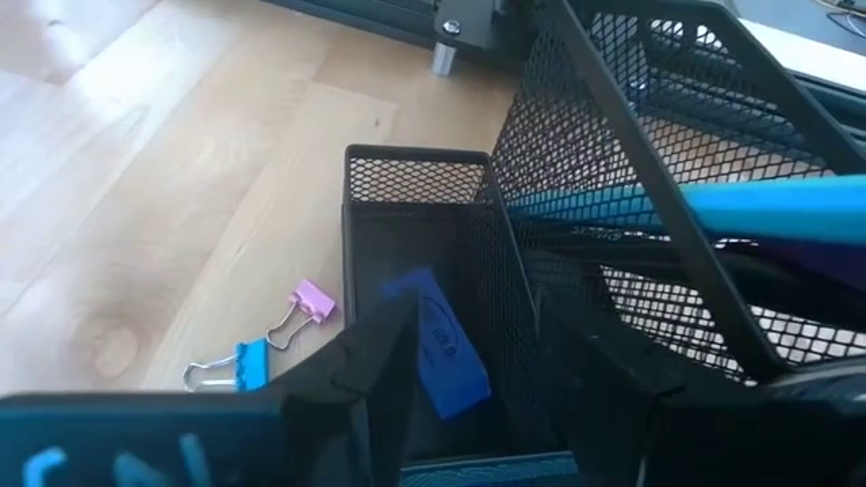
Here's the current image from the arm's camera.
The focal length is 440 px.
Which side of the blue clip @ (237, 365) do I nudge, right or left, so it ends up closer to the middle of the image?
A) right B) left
B
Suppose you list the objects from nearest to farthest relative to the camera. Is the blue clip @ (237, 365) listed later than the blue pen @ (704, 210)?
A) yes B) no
A
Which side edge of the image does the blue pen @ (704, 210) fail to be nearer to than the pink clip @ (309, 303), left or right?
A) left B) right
A
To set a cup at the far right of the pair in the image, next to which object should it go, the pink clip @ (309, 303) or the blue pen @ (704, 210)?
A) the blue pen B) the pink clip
A
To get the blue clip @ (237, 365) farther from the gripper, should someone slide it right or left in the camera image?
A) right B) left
B
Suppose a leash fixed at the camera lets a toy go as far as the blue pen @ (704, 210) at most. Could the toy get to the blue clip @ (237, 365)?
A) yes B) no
B
